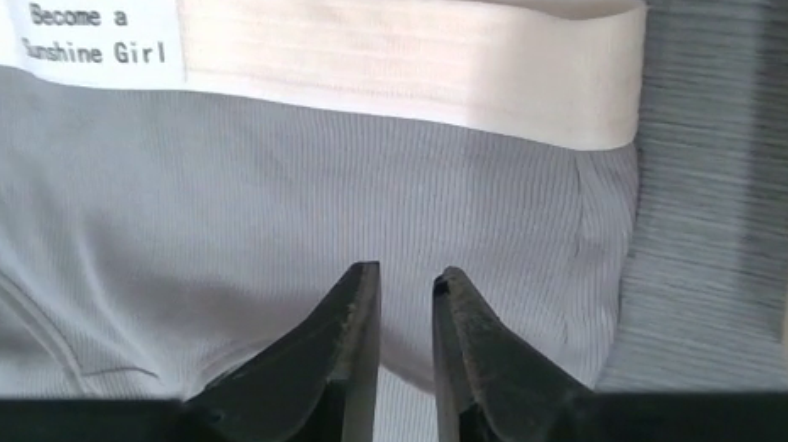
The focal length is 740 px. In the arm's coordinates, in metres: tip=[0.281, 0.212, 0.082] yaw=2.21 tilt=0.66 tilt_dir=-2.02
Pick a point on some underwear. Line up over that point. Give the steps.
Underwear: at (168, 138)
Spot straight below the gripper: (487, 184)
Gap right in the image ≈ -0.111 m
Gap up in the image ≈ 0.004 m
Image right, in the arm's axes = (cos(yaw), sin(yaw)) = (cos(2.21), sin(2.21)) = (-0.597, 0.803)
Image up, in the arm's axes = (-sin(yaw), cos(yaw)) = (-0.803, -0.597)
Move = gap right * image right + gap up * image up = -0.111 * (-0.597, 0.803) + 0.004 * (-0.803, -0.597) = (0.063, -0.092) m
Goal = tip + move = (0.281, 0.212) + (0.063, -0.092) = (0.344, 0.120) m
Distance to move = sqrt(0.063^2 + (-0.092)^2) = 0.112 m
Lined up before moving (within 0.02 m)? 0.112 >= 0.02, so no
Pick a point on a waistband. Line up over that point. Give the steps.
Waistband: at (502, 61)
Spot straight below the gripper: (487, 184)
Gap right in the image ≈ 0.006 m
Gap up in the image ≈ 0.037 m
Image right, in the arm's axes = (cos(yaw), sin(yaw)) = (cos(2.21), sin(2.21)) = (-0.597, 0.803)
Image up, in the arm's axes = (-sin(yaw), cos(yaw)) = (-0.803, -0.597)
Move = gap right * image right + gap up * image up = 0.006 * (-0.597, 0.803) + 0.037 * (-0.803, -0.597) = (-0.033, -0.017) m
Goal = tip + move = (0.281, 0.212) + (-0.033, -0.017) = (0.248, 0.195) m
Distance to move = sqrt((-0.033)^2 + (-0.017)^2) = 0.037 m
Lined up before moving (within 0.02 m)? 0.037 >= 0.02, so no
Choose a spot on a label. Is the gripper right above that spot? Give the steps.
Label: at (99, 38)
Spot straight below the gripper: (487, 184)
Gap right in the image ≈ -0.127 m
Gap up in the image ≈ 0.038 m
Image right, in the arm's axes = (cos(yaw), sin(yaw)) = (cos(2.21), sin(2.21)) = (-0.597, 0.803)
Image up, in the arm's axes = (-sin(yaw), cos(yaw)) = (-0.803, -0.597)
Move = gap right * image right + gap up * image up = -0.127 * (-0.597, 0.803) + 0.038 * (-0.803, -0.597) = (0.045, -0.125) m
Goal = tip + move = (0.281, 0.212) + (0.045, -0.125) = (0.326, 0.087) m
Distance to move = sqrt(0.045^2 + (-0.125)^2) = 0.133 m
Lined up (within 0.02 m)? 0.133 >= 0.02, so no
